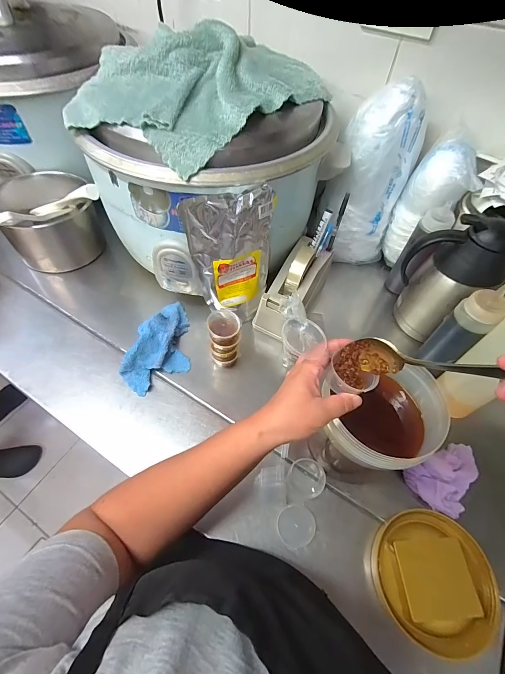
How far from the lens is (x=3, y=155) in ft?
2.101

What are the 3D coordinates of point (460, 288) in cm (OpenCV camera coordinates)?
(34.2, -8.1, 51.3)

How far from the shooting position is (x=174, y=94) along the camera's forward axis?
41.6 centimetres

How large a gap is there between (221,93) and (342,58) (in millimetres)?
325

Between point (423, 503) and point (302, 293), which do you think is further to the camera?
point (302, 293)

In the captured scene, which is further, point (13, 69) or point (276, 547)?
point (13, 69)

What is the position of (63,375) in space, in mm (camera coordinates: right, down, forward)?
(-321, 66, 530)

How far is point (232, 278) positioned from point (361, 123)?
0.347 metres

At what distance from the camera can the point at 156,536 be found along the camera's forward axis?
0.282 meters

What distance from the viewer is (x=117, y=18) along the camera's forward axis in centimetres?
77.6

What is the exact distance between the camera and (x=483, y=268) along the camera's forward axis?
47.7 centimetres

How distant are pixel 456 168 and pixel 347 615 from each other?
0.659 m

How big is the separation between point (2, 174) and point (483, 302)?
3.057ft

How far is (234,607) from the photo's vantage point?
179 mm

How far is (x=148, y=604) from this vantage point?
0.598 feet

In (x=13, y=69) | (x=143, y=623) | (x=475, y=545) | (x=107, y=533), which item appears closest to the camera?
(x=143, y=623)

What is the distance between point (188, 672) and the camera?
158 mm

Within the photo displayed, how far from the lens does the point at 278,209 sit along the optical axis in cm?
52.4

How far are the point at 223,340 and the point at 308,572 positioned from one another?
33.4 cm

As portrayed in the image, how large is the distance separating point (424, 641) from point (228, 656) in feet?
1.049

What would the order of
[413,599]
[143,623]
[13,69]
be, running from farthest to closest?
[13,69] > [413,599] > [143,623]

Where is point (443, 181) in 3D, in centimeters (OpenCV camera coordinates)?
(32.1, -26.1, 52.3)
